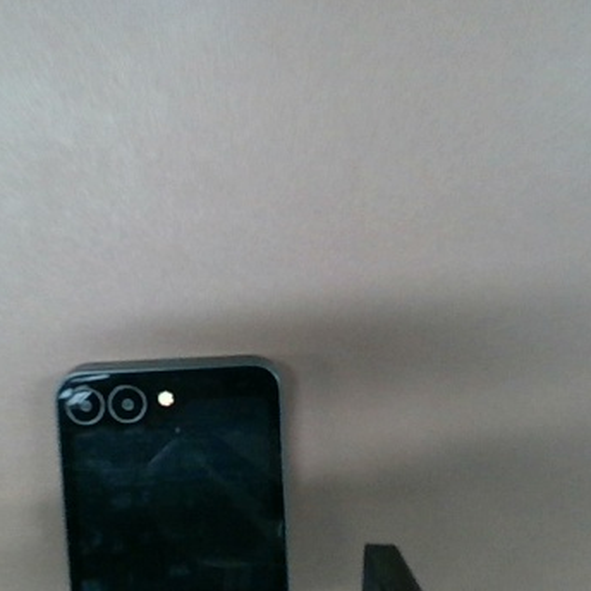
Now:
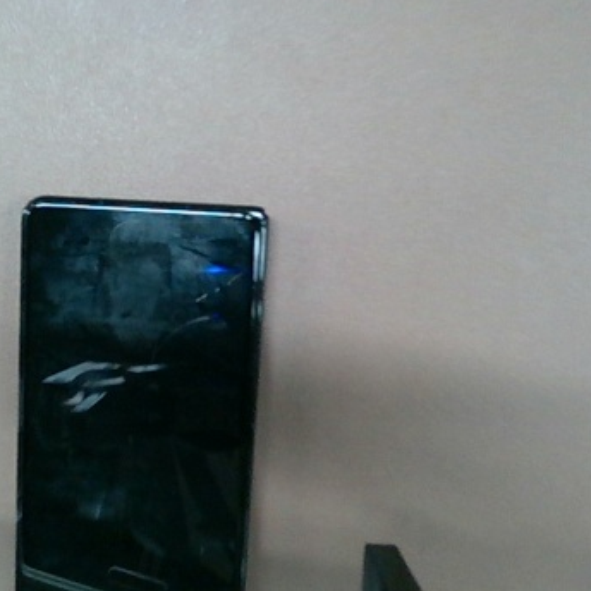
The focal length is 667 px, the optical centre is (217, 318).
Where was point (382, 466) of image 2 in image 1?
[428, 488]
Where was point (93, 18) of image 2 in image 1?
[32, 214]
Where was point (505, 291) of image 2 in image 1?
[472, 298]
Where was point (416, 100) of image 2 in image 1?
[329, 171]
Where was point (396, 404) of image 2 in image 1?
[417, 431]
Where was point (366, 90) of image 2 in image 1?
[283, 180]
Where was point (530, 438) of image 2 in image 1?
[547, 414]
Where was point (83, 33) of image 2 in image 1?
[28, 230]
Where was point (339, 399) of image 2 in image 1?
[367, 446]
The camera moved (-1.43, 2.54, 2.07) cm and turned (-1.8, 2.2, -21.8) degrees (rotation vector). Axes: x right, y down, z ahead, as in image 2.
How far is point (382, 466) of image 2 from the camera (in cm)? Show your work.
Same point in image 1: (428, 488)
Lens distortion: small
Corrected for the turn = (428, 488) rotated by (1.8, -2.2, 21.8) degrees = (326, 525)
Parallax in y = 525 - 466 = 59 px
Pixels from centre = 525 - 318 = 207 px
Depth = (focal length * move down - pixels from centre * move ahead) / parallax = (667 * 2.54 - 207 * 2.07) / 59 = (1694.18 - 428.49) / 59 = 1265.69 / 59 = 21.5 cm
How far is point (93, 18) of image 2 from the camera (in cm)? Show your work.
Same point in image 1: (32, 214)
Lens distortion: small
Corrected for the turn = (32, 214) rotated by (1.8, -2.2, 21.8) degrees = (60, 124)
Parallax in y = 124 - 18 = 106 px
Pixels from centre = 124 - 318 = -194 px
Depth = (focal length * move down - pixels from centre * move ahead) / parallax = (667 * 2.54 - (-194) * 2.07) / 106 = (1694.18 - (-401.58)) / 106 = 2095.76 / 106 = 19.8 cm
